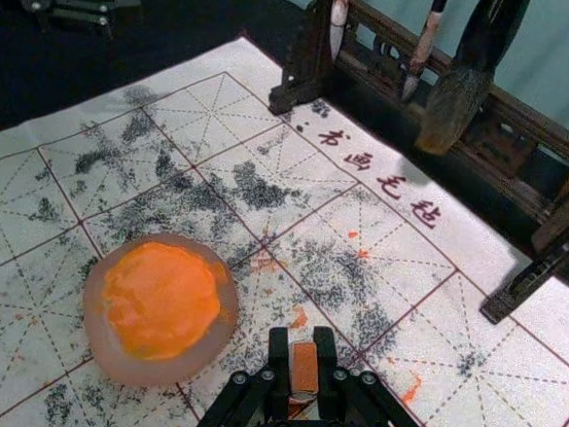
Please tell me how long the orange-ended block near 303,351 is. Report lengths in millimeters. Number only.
20

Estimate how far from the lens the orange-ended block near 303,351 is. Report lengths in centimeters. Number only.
14.5

